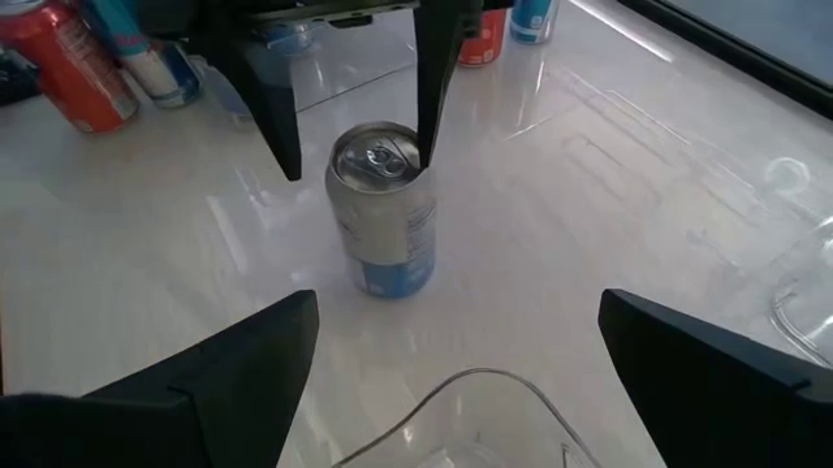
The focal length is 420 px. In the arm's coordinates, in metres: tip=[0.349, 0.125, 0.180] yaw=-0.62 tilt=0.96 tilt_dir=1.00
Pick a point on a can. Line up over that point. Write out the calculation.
Can: pixel (382, 207)
Going straight down, the gripper lands at: (460, 433)
Offset right in the picture ≈ -0.039 m
Offset up in the picture ≈ 0.096 m
Picture right, in the arm's axes = (cos(yaw), sin(yaw)) = (cos(-0.62), sin(-0.62)) = (0.814, -0.581)
Picture up, in the arm's axes = (-sin(yaw), cos(yaw)) = (0.581, 0.814)
Move = offset right × picture right + offset up × picture up = -0.039 × (0.814, -0.581) + 0.096 × (0.581, 0.814) = (0.024, 0.101) m
New position = tip + move = (0.349, 0.125) + (0.024, 0.101) = (0.373, 0.226) m
Distance to move = √(0.024² + 0.101²) = 0.104 m
Lined up before the move (within 0.02 m)? 0.104 ≥ 0.02, so no
